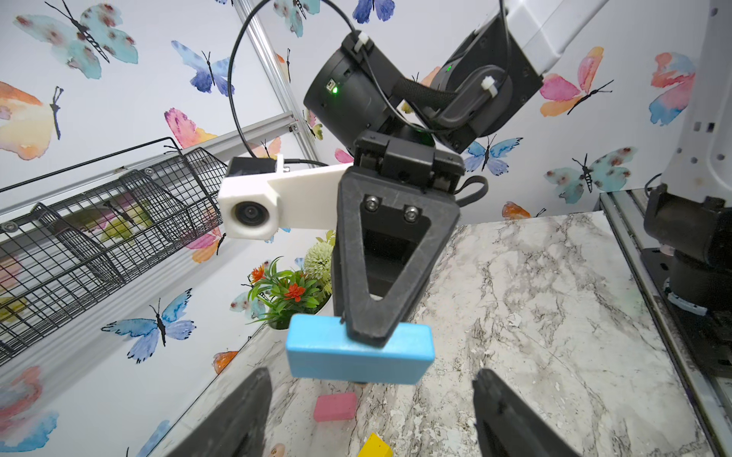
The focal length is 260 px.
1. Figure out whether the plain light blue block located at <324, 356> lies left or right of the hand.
left
